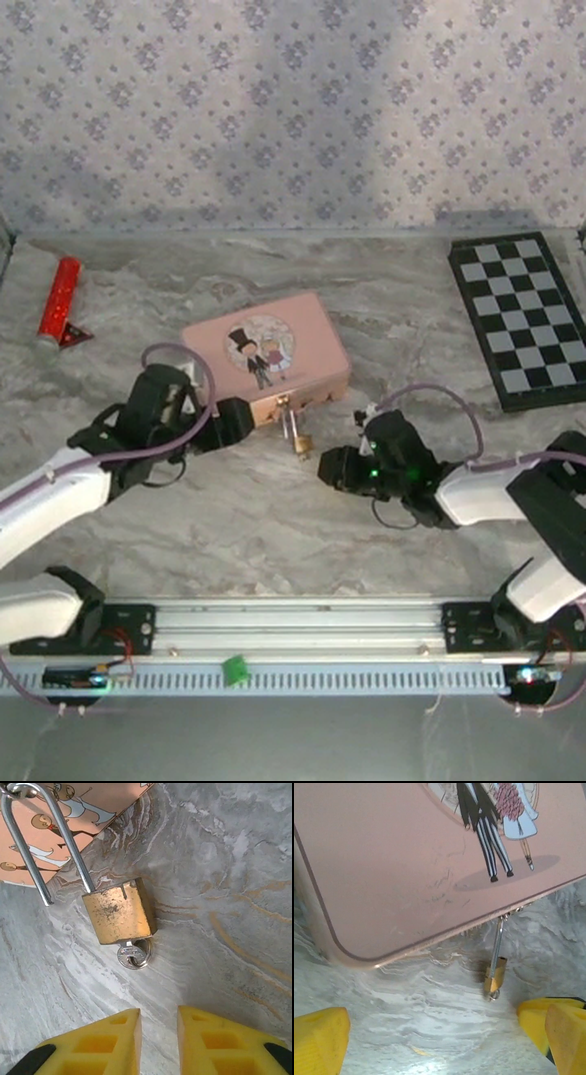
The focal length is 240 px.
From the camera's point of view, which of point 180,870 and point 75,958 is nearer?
point 180,870

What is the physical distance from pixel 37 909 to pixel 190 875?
16.9cm

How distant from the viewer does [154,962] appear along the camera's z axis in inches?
4.44

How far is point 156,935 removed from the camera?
11.3 cm

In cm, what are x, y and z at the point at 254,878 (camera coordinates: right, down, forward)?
(3.8, -1.8, 8.0)

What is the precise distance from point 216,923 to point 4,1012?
11.19 inches

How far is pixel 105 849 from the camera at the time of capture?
14.7cm

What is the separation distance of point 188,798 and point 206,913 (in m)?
0.05

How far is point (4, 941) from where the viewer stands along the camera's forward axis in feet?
0.96

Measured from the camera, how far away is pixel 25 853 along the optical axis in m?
0.11

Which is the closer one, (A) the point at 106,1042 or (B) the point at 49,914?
(A) the point at 106,1042

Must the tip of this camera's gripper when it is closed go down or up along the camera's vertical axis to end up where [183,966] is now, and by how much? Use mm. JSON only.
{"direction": "up", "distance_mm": 20}

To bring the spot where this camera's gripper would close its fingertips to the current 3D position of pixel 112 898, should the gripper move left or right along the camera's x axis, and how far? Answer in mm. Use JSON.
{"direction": "left", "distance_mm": 20}

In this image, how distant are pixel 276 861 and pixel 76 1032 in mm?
83

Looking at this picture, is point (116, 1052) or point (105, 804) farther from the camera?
point (105, 804)

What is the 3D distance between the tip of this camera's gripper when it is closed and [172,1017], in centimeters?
1.2

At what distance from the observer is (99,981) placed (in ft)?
0.48

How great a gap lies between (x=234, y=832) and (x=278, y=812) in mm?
15

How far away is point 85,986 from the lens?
156 millimetres

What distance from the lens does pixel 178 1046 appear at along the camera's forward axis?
100 millimetres

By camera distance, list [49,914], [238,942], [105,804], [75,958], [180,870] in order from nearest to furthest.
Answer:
1. [238,942]
2. [180,870]
3. [105,804]
4. [75,958]
5. [49,914]

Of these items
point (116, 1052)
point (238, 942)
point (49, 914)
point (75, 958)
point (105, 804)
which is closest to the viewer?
point (116, 1052)

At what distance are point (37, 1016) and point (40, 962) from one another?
1.85 inches

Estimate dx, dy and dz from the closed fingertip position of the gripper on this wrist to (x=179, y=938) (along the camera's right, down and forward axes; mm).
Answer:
(9, -31, 9)

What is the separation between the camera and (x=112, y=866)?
14.1 centimetres

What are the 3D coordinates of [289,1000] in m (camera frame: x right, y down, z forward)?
(0.044, 0.022, 0.070)

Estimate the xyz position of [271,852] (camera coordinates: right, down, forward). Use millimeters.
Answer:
(42, -25, 76)
